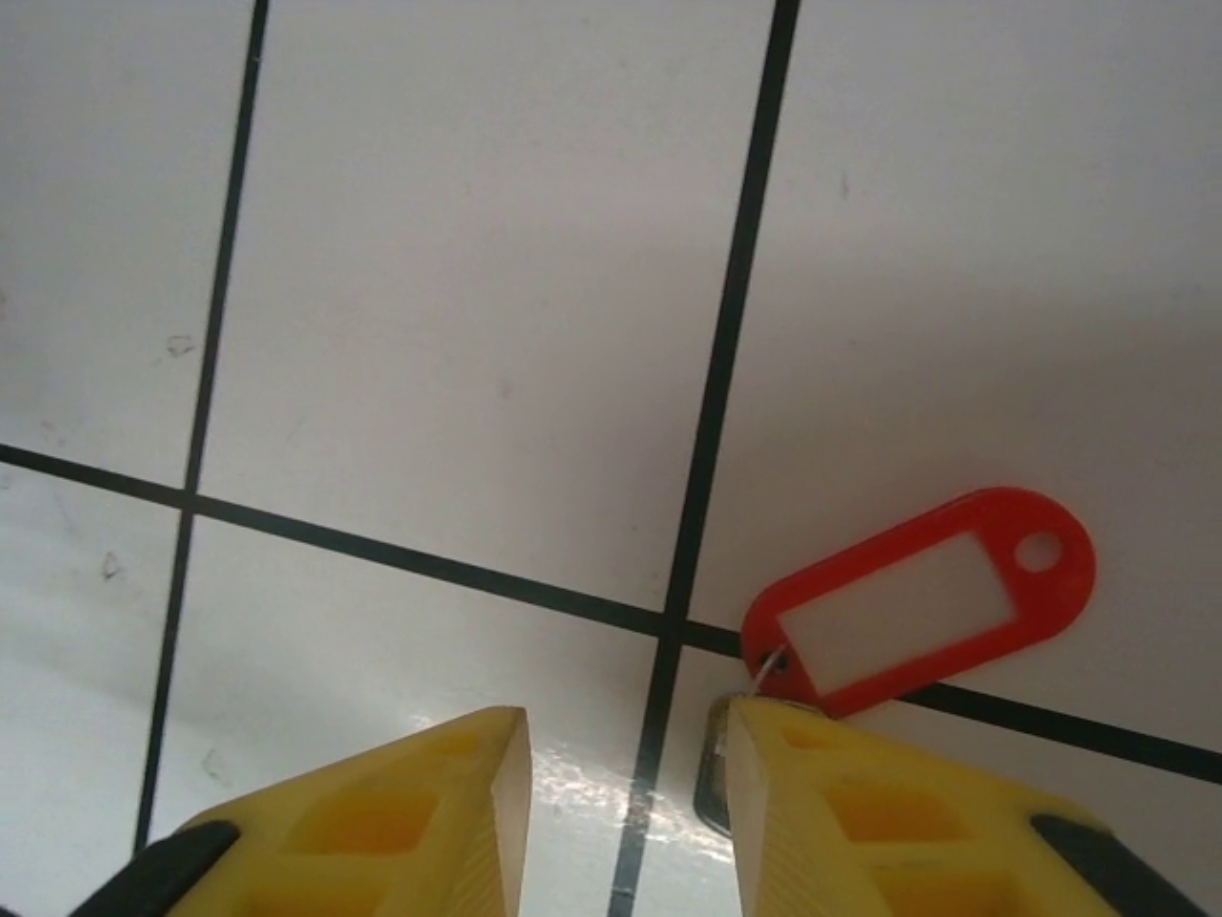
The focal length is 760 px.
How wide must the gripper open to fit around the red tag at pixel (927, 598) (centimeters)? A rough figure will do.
Approx. 2 centimeters

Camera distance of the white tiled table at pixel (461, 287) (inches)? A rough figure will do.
Approx. 5 inches

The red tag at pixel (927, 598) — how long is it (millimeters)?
Approx. 49 millimeters

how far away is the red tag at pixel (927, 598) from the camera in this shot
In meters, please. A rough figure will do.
Approx. 0.11 meters

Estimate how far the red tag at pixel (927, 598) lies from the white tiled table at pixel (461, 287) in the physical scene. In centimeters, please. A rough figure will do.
Approx. 9 centimeters

